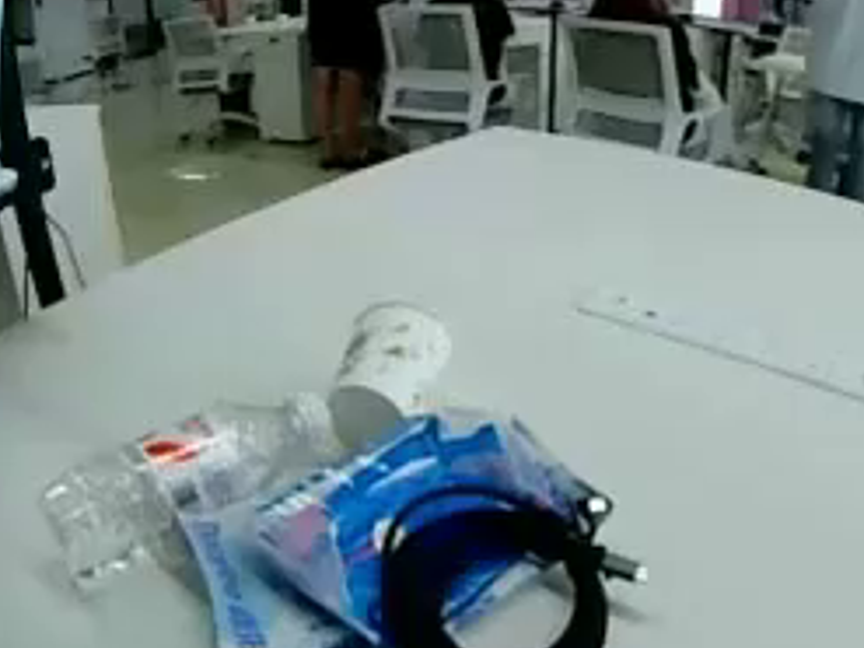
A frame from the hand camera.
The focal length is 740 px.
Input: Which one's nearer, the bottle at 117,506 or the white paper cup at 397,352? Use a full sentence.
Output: Comparing the bottle at 117,506 and the white paper cup at 397,352, the smaller distance from the camera belongs to the bottle.
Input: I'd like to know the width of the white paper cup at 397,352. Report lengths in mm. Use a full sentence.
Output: Measured across, the white paper cup at 397,352 comes to 54 mm.
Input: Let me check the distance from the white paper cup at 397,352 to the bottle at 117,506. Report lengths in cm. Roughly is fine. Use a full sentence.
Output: The Euclidean distance from the white paper cup at 397,352 to the bottle at 117,506 measures 19 cm.
